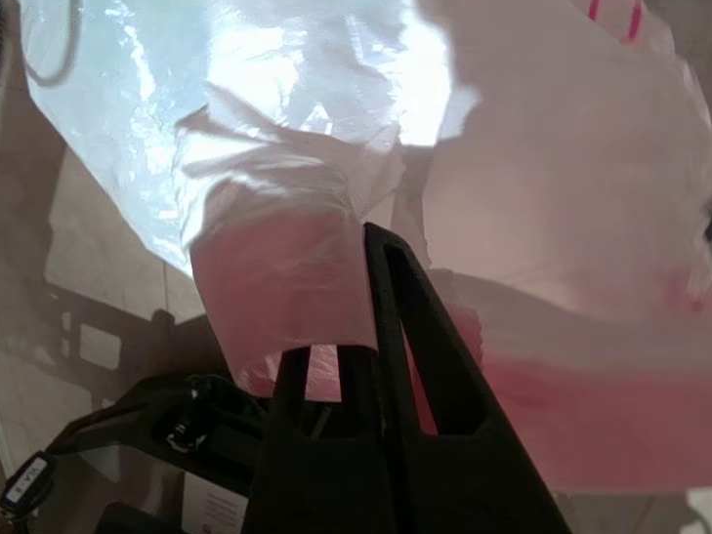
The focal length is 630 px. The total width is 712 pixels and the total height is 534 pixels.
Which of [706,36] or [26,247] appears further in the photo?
[26,247]

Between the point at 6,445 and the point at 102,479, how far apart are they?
2.077ft

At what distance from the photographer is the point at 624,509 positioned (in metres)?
0.74

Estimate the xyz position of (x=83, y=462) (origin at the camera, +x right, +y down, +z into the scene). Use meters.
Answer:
(-0.262, 0.187, 0.585)

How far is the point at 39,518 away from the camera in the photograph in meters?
0.67

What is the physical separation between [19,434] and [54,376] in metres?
0.20

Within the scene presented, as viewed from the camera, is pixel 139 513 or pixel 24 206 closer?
pixel 139 513

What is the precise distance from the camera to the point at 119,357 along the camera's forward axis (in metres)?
0.87

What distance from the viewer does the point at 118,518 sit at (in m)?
0.61

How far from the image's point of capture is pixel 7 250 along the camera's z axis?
33.12 inches

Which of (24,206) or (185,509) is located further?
(24,206)

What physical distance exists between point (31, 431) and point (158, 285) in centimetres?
47.1

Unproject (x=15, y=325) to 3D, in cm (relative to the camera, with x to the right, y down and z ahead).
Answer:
(-51.5, 8.9, 91.3)

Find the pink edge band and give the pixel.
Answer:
(289, 295)

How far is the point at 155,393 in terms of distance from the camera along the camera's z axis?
607 mm

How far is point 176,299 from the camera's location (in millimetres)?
785

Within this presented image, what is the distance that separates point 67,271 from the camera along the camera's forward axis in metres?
0.82

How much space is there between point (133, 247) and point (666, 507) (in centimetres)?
68.3
